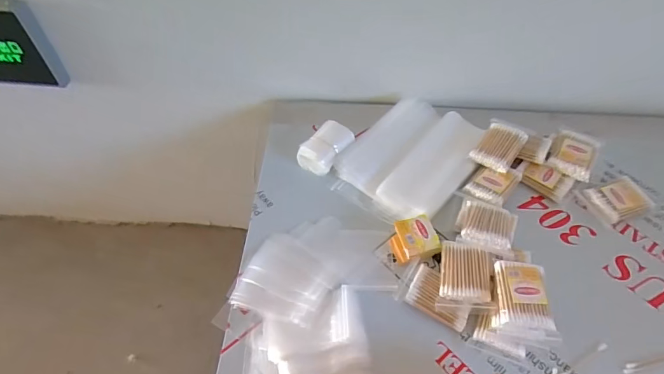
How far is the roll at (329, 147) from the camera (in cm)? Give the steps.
Edges: (341, 124), (304, 169)
True size ≈ 8.9 cm
Size in the image = √((341 - 304)² + (169 - 124)²) = 58 px
Focal length ≈ 420 px
Distance from the camera = focal length × true size / size in the image = 420 × 8.9 / 58 = 64.4 cm
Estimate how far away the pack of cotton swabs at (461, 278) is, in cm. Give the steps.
Edges: (465, 243), (465, 306)
True size ≈ 7.5 cm
Size in the image = 306 - 243 = 63 px
Distance from the camera = focal length × true size / size in the image = 420 × 7.5 / 63 = 50.0 cm
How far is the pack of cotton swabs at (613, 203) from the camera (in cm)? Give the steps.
Edges: (580, 193), (654, 204)
True size ≈ 10.5 cm
Size in the image = √((654 - 580)² + (204 - 193)²) = 75 px
Distance from the camera = focal length × true size / size in the image = 420 × 10.5 / 75 = 58.8 cm
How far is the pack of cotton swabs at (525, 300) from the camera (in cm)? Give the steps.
Edges: (525, 263), (525, 339)
True size ≈ 8.6 cm
Size in the image = 339 - 263 = 76 px
Distance from the camera = focal length × true size / size in the image = 420 × 8.6 / 76 = 47.5 cm
